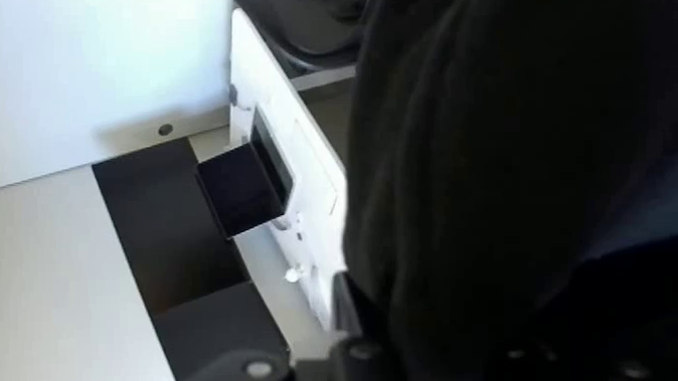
[request] how much behind point x=519, y=282 is point x=309, y=302
[reply] 6.6 feet
[request] how much behind point x=337, y=309 is point x=75, y=224
[reply] 6.7 feet
[request] How far is point x=279, y=342 from me, looking through this camera?
[reply] 6.7 feet
[request] Distance of point x=105, y=69 from camera < 20 feet? Write 1 for yes and 0 for no.
[reply] 1
[request] How far is point x=181, y=256 from where the picture was taken?
[reply] 7.2 feet
[request] How far is it from point x=181, y=256 over to point x=309, y=302?
[reply] 1.4 feet
